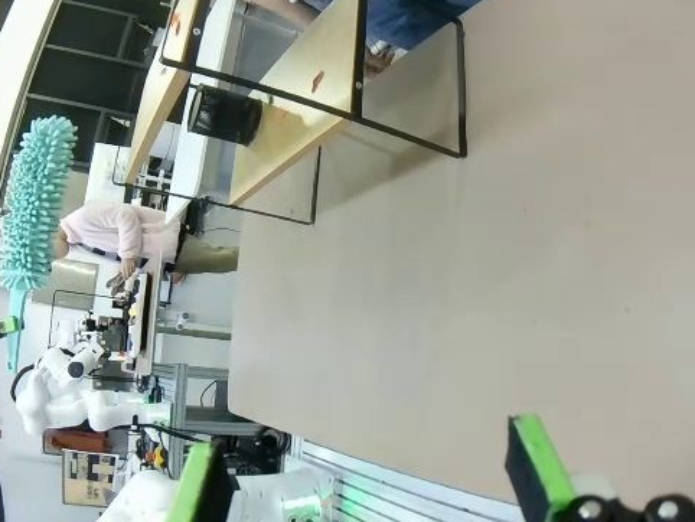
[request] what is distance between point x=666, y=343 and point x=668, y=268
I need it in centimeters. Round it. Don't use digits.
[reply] six centimetres
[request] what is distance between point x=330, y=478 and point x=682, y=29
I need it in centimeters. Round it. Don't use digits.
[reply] ninety-eight centimetres
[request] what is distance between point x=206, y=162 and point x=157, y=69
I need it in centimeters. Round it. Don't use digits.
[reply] one hundred forty-six centimetres
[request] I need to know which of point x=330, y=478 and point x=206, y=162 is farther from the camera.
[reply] point x=206, y=162
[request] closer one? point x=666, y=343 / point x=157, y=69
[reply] point x=666, y=343
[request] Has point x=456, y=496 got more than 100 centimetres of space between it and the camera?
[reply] no
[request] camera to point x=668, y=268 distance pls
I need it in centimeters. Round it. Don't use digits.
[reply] thirty-six centimetres
